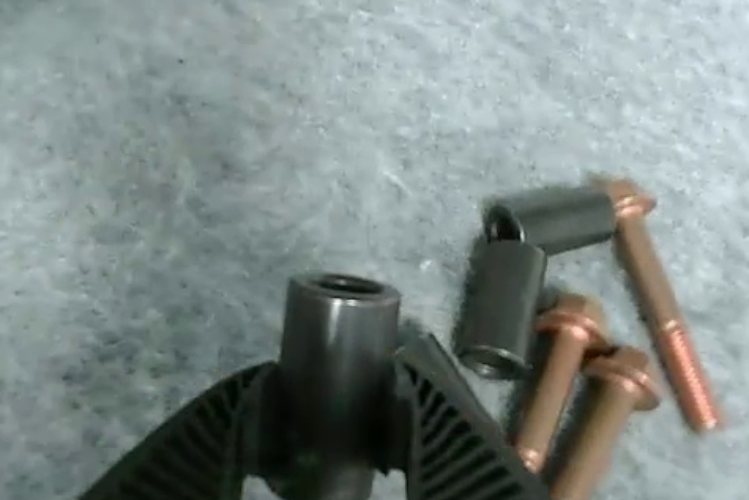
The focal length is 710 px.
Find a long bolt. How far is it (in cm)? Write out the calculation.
Pixel: (576, 320)
Edge pixels: (519, 432), (591, 299)
Span in pixels = sqrt((591 - 519)**2 + (432 - 299)**2) = 151 px
True span ~ 4.1 cm
Depth = focal length * true span / span in pixels = 710 * 4.1 / 151 = 19.3 cm
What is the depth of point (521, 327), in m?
0.181
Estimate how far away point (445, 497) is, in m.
0.092
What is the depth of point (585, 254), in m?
0.217
